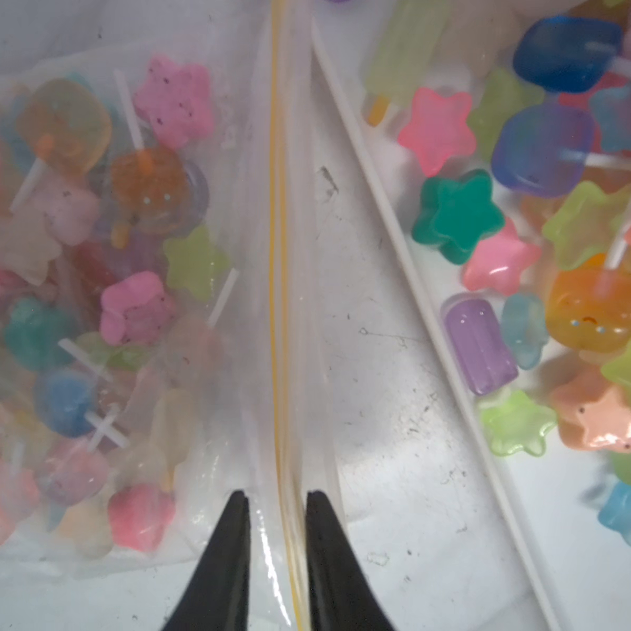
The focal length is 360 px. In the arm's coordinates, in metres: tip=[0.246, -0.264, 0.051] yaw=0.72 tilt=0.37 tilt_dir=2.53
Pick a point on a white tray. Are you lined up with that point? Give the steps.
White tray: at (430, 305)
Going straight down, the gripper lands at: (292, 452)
Offset right in the image ≈ 0.044 m
Offset up in the image ≈ 0.050 m
Image right, in the arm's axes = (cos(yaw), sin(yaw)) = (cos(0.72), sin(0.72)) = (0.752, 0.659)
Image up, in the arm's axes = (-sin(yaw), cos(yaw)) = (-0.659, 0.752)
Move = offset right × image right + offset up × image up = 0.044 × (0.752, 0.659) + 0.050 × (-0.659, 0.752) = (0.000, 0.067) m
Goal = tip + move = (0.246, -0.264) + (0.000, 0.067) = (0.246, -0.197) m
Length of the move = √(0.000² + 0.067²) = 0.067 m
Lined up (within 0.02 m)? 0.067 ≥ 0.02, so no
